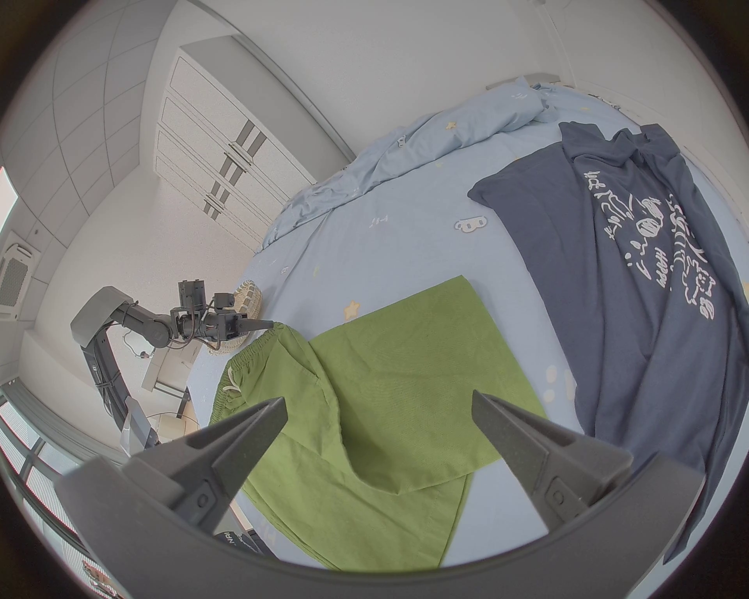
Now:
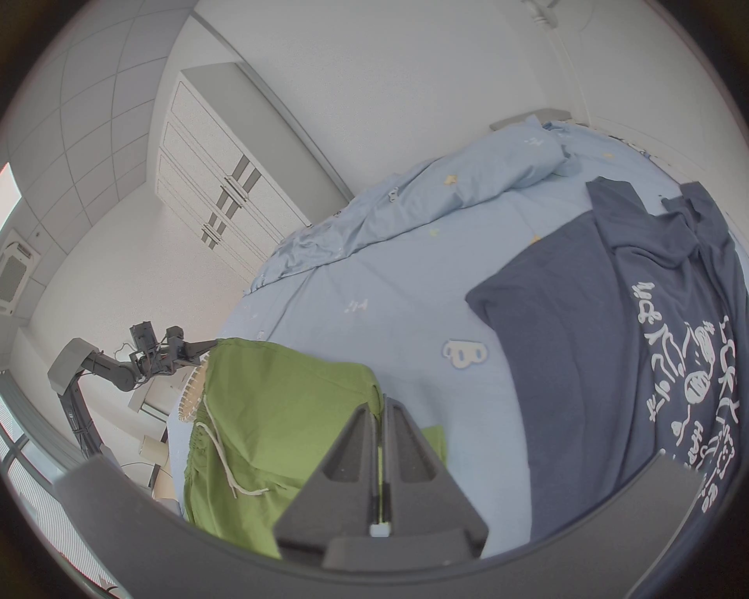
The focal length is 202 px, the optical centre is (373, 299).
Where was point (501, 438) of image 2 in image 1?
[505, 259]
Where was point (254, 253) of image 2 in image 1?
[258, 218]
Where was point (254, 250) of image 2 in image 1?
[258, 214]
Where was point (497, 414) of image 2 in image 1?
[500, 248]
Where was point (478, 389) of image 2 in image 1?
[484, 239]
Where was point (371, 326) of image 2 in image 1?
[395, 227]
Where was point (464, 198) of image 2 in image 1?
[462, 139]
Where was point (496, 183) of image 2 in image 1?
[488, 127]
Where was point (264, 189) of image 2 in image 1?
[269, 152]
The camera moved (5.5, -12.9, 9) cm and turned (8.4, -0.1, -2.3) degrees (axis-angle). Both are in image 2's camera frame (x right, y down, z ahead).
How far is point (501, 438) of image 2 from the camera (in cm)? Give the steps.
In image 1: (505, 259)
Lens distortion: too large to triangulate
Depth by eye ~ 13.5 cm
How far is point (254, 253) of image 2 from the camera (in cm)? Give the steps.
In image 1: (258, 218)
Lens distortion: too large to triangulate
Depth by eye ~ 171.5 cm
